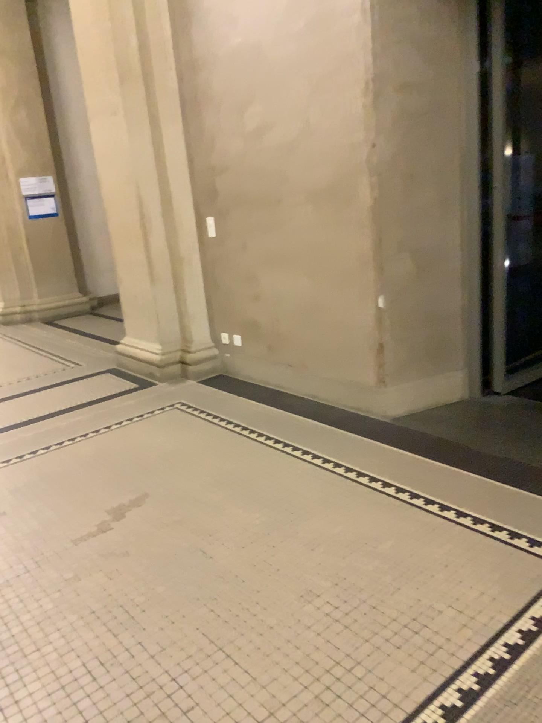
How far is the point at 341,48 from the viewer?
3.21m

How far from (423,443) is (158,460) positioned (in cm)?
145

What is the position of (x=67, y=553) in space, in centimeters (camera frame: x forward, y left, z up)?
(252, 84, -83)

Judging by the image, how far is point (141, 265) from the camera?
4820mm

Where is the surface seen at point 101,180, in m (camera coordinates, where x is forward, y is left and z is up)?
(4.77, 1.33, 1.37)

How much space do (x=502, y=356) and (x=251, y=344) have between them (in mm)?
1745

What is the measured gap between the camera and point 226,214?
432 centimetres

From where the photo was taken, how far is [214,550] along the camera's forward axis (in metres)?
2.44

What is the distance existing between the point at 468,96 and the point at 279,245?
1.40m

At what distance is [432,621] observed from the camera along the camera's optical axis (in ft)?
6.34

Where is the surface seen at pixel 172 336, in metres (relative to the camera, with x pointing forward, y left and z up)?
(4.85, 0.78, 0.14)

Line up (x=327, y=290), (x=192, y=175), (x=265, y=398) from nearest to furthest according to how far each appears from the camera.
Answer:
(x=327, y=290), (x=265, y=398), (x=192, y=175)

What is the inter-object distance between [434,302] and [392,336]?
0.34 m

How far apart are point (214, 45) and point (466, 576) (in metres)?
3.51

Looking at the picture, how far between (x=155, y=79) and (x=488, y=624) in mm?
4002

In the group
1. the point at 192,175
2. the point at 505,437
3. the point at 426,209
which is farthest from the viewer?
the point at 192,175

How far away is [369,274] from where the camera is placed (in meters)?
3.41

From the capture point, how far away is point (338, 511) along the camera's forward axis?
2648 millimetres

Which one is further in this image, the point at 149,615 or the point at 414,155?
the point at 414,155

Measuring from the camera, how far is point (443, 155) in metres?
3.42

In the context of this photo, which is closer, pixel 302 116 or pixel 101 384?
pixel 302 116

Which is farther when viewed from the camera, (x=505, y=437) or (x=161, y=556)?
(x=505, y=437)

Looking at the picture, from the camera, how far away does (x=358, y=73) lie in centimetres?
317
